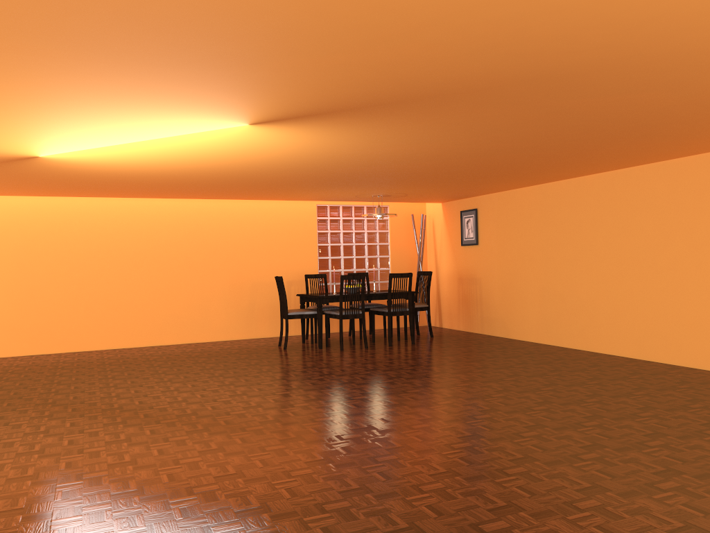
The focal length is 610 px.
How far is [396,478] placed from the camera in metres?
2.63

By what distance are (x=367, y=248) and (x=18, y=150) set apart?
16.7 ft

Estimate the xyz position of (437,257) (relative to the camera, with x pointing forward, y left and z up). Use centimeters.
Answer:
(856, -115, 13)

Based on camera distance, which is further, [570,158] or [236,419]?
[570,158]

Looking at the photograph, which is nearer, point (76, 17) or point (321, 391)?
point (76, 17)

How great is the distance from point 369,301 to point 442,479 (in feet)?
17.3

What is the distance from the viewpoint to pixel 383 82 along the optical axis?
2.71 meters

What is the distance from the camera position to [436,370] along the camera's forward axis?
205 inches

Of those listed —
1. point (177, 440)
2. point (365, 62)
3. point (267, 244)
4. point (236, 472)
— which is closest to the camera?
point (365, 62)

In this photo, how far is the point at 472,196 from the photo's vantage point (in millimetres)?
7699

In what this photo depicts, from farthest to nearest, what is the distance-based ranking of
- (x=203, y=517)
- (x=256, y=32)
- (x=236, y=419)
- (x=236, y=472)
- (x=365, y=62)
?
(x=236, y=419)
(x=236, y=472)
(x=365, y=62)
(x=203, y=517)
(x=256, y=32)

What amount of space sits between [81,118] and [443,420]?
257 centimetres

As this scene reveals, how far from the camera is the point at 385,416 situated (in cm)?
368

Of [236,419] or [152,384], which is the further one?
[152,384]

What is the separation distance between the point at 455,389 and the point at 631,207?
98.8 inches

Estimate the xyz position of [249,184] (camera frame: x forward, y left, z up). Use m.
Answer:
(5.96, 1.02, 0.80)

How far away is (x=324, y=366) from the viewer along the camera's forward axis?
18.1 feet

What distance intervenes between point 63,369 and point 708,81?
5560mm

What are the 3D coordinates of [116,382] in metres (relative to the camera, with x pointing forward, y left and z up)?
(5.05, 1.96, -0.95)

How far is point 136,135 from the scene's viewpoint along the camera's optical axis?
3651mm

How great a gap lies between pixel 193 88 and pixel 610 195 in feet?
14.2

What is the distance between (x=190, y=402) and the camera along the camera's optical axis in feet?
13.9

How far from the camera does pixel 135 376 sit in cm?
529
